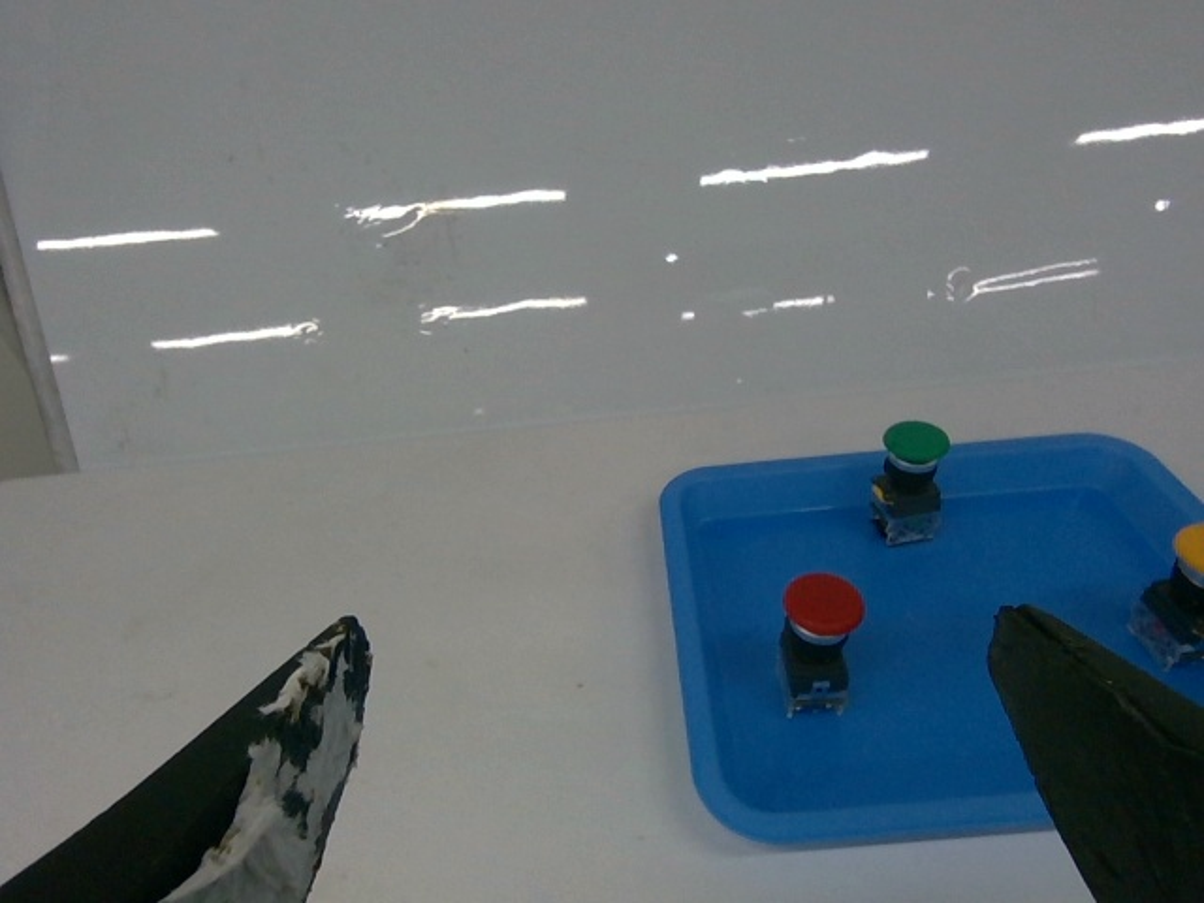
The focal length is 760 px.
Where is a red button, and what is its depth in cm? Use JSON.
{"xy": [821, 602], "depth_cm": 36.2}
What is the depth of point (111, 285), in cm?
63.6
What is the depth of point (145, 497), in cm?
62.2
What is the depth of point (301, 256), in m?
0.632
